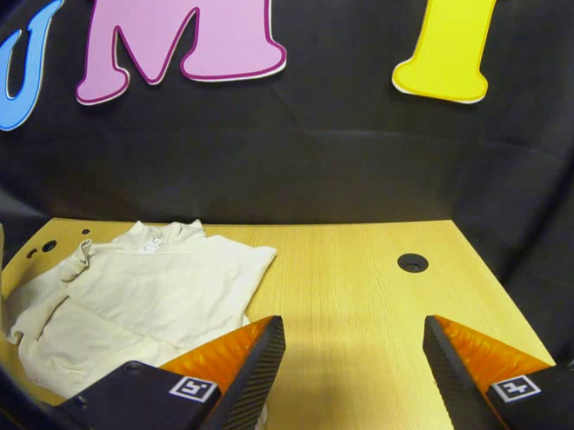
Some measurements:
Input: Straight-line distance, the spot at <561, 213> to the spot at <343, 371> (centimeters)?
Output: 53.1 centimeters
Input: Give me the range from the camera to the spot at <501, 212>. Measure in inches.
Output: 17.8 inches
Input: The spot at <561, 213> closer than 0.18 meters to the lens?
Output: no
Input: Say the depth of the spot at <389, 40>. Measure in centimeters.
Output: 28.8 centimeters
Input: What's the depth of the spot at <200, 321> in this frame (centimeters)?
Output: 34.9 centimeters
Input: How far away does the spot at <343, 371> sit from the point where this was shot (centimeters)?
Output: 26.9 centimeters
